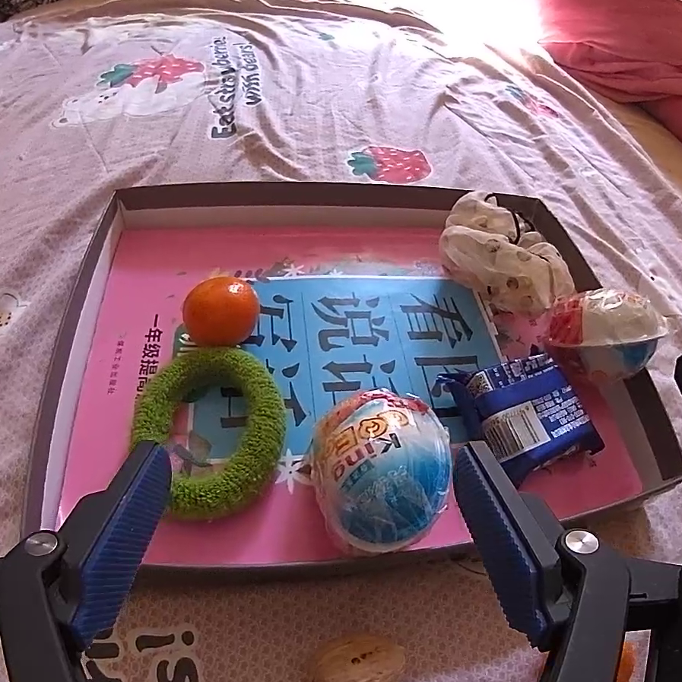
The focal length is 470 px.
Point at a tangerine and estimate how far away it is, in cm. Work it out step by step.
Location: (220, 310)
Endpoints: (181, 310), (260, 310)
Size in the image = 260 - 181 = 79 px
True size ≈ 3.9 cm
Depth = focal length × true size / size in the image = 470 × 3.9 / 79 = 23.2 cm
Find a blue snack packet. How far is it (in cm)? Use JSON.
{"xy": [534, 419], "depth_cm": 19.6}
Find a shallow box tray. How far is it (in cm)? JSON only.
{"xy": [74, 328], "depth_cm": 21.5}
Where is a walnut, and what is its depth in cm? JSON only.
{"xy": [359, 674], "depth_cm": 12.4}
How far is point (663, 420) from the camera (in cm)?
19.6
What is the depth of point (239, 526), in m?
0.180
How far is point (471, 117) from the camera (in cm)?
44.3
